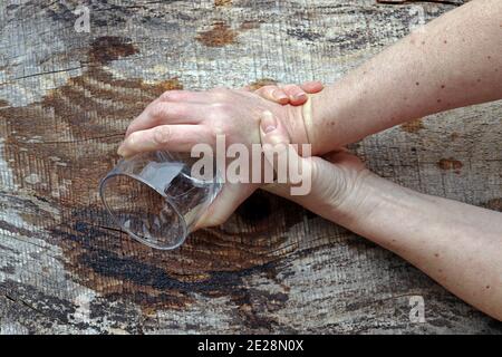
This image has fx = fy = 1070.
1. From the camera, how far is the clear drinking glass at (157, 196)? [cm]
Roughly 81.8 centimeters
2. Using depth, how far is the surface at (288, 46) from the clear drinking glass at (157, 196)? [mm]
Roughly 168 millimeters
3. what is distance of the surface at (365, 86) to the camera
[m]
Roughly 0.806 meters
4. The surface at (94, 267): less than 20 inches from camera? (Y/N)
N
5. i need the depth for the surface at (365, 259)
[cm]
Roughly 84.6 centimeters
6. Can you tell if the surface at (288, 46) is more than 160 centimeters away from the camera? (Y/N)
N
